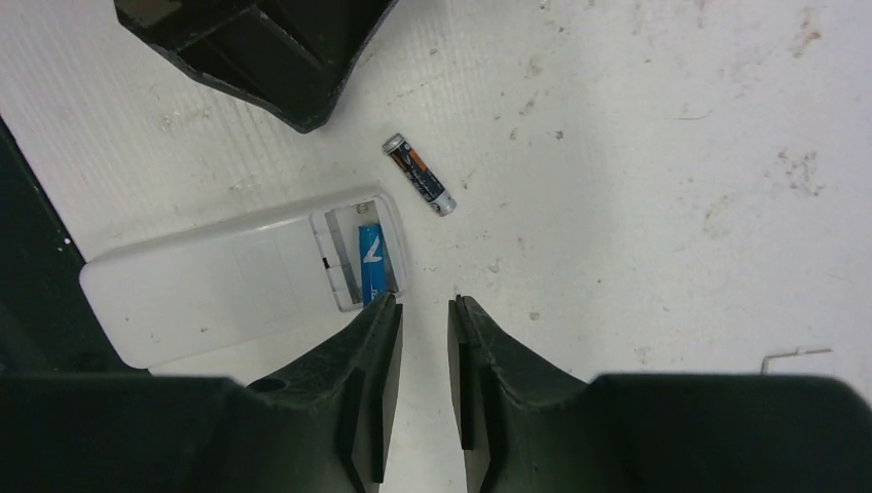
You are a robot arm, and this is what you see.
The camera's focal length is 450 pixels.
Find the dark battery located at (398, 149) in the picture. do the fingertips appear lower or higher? lower
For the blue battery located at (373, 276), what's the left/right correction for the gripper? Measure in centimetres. left 2 centimeters
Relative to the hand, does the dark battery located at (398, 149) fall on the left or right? left
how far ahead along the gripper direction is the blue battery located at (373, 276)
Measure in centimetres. 3 centimeters
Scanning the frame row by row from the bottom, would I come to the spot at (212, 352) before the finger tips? yes
